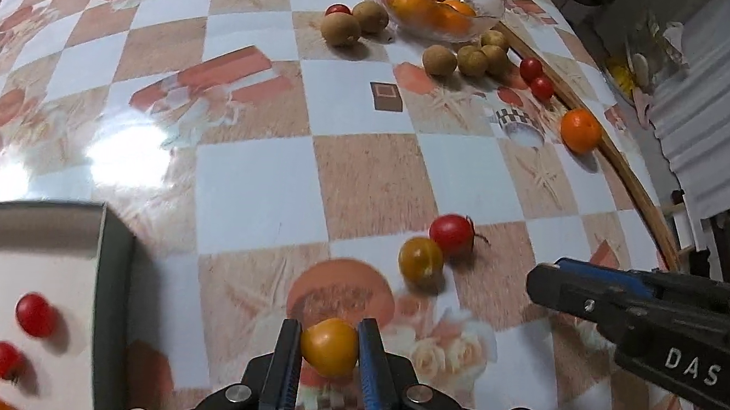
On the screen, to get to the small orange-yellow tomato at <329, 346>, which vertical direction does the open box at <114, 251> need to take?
down
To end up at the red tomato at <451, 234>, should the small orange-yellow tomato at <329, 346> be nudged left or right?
right
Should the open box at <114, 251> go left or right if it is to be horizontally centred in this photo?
right
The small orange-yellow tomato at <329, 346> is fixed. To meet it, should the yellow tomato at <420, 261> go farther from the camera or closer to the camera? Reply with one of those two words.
closer
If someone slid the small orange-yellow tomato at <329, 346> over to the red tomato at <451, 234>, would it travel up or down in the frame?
up
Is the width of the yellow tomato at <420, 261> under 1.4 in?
yes
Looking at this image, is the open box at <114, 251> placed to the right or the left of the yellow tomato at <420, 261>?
left
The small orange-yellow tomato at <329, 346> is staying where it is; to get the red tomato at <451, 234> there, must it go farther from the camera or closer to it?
closer
